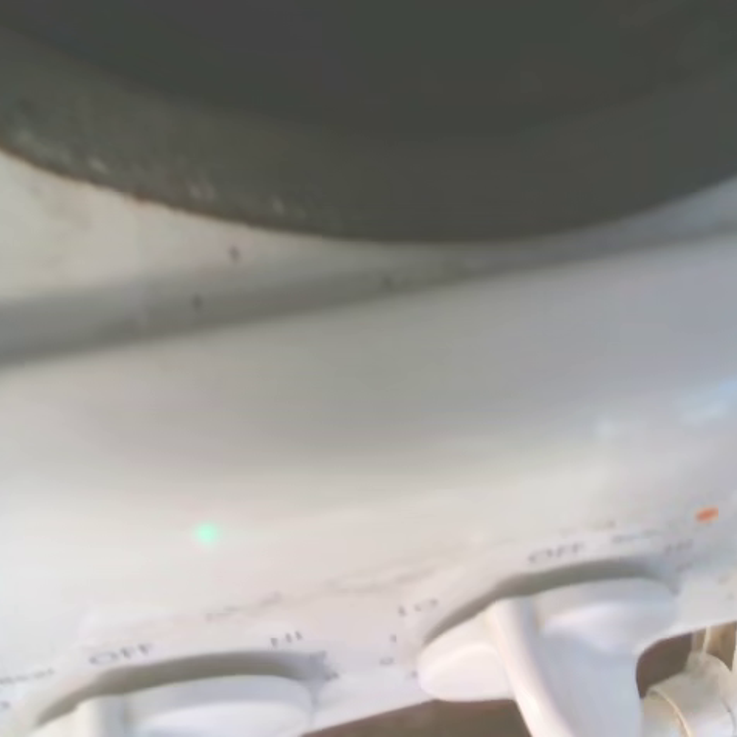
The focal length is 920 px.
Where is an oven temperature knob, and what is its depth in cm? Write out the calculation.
Pixel: (240, 705)
Edge pixels: (76, 706), (311, 706)
Apparent span = 311 - 76 = 235 px
Actual span ~ 4.0 cm
Distance = focal length * actual span / apparent span = 920 * 4.0 / 235 = 15.7 cm
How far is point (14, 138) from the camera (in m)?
0.123
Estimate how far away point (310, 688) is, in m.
0.175
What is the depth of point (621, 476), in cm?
13.7
